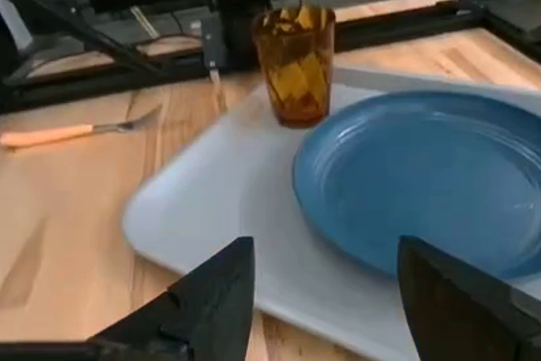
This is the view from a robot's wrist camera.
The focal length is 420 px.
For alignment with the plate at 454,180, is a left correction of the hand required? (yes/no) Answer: No.
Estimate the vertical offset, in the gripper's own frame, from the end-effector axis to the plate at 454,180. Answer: Move the gripper 7.9 centimetres down.
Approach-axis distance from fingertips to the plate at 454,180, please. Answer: I'd say 26.0 centimetres.
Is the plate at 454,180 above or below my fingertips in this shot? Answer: In the shot, the plate at 454,180 is above the fingertips.
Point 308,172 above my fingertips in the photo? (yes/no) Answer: Yes.
